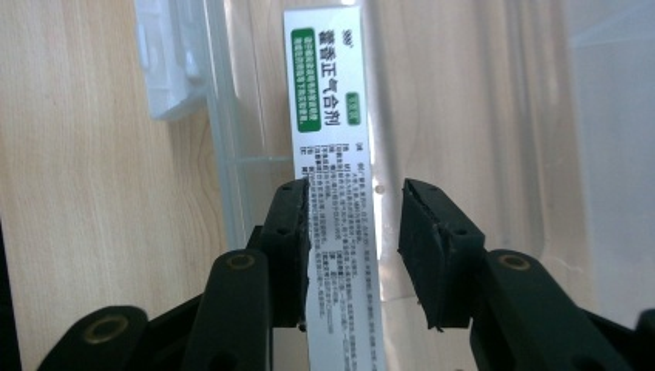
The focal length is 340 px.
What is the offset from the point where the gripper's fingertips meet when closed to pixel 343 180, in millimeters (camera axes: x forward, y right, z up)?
(3, -3, 8)

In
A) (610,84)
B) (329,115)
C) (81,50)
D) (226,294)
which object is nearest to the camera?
(226,294)

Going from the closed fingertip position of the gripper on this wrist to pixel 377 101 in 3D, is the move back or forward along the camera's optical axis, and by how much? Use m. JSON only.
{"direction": "forward", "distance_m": 0.102}

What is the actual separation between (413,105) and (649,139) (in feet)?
0.55

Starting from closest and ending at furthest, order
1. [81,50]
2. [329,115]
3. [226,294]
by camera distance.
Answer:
[226,294] → [329,115] → [81,50]

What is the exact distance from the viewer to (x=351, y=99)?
117 mm

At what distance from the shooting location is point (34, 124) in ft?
0.65

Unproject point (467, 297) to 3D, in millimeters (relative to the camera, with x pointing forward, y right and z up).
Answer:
(74, 31, -25)

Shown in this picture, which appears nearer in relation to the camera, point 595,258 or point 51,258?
point 51,258

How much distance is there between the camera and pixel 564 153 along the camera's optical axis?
224 mm

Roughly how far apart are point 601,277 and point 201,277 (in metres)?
0.27

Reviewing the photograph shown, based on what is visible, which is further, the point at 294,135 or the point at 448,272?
the point at 294,135

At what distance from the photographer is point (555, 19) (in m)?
0.22

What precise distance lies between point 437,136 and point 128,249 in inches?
8.12

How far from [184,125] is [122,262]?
9.2 cm

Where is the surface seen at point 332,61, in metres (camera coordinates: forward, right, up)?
(0.116, 0.002, 0.043)

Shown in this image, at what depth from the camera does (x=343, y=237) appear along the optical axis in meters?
0.12

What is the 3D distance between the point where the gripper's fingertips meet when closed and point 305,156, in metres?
0.02

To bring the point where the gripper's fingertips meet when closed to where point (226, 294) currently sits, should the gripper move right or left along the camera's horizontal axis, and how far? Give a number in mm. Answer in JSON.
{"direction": "left", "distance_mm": 27}

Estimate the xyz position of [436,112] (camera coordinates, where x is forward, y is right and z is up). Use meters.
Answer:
(0.217, 0.071, 0.047)

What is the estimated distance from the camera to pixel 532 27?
0.724 feet

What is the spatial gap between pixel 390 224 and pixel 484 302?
148 mm

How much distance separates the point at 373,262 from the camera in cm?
12.4

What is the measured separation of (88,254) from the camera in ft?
0.67

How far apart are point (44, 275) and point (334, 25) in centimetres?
22.3

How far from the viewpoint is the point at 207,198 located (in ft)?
0.68

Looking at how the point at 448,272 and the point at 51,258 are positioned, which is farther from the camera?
the point at 51,258
